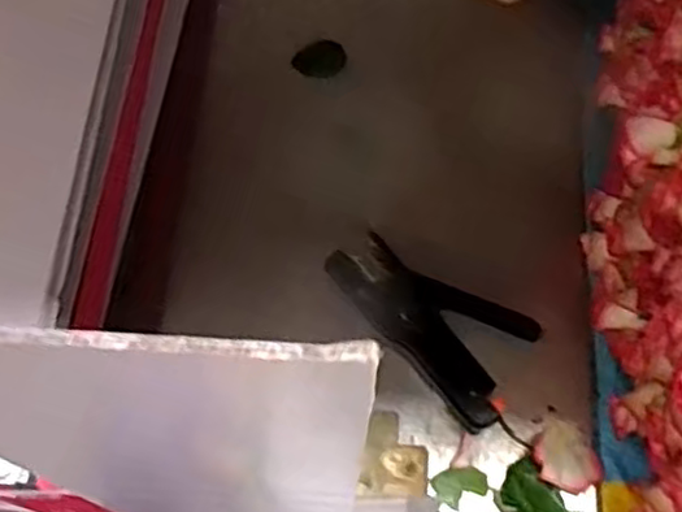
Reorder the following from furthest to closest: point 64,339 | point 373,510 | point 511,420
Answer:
point 511,420 > point 373,510 > point 64,339

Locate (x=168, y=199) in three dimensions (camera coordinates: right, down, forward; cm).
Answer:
(-18.1, -5.9, 86.3)

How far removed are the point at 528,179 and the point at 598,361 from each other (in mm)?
251

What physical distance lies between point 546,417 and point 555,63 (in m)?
0.382

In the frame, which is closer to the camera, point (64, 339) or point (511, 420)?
point (64, 339)

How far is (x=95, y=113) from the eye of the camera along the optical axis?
0.591 metres

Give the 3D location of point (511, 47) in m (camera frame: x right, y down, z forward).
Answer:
(0.173, -0.212, 0.823)

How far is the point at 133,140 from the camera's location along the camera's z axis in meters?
0.673

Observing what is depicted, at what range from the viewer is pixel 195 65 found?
86.7cm

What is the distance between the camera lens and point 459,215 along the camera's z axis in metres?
0.813

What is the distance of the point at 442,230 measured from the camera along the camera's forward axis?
80.2 cm

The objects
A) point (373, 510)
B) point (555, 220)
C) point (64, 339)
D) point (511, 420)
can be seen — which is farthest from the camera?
point (555, 220)

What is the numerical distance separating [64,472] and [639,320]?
440 mm

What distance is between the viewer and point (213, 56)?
86.8cm

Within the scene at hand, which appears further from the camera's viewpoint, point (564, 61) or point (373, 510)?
point (564, 61)

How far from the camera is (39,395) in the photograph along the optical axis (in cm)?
60.0

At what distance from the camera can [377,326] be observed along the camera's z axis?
2.085 feet

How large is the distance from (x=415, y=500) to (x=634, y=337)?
20.1 cm

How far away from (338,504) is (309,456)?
0.038 metres

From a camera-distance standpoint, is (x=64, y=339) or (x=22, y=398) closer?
(x=64, y=339)

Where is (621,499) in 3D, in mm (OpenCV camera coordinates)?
(206, 179, 591)

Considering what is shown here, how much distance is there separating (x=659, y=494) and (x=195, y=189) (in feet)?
1.739

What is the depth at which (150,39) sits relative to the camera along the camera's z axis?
2.277ft
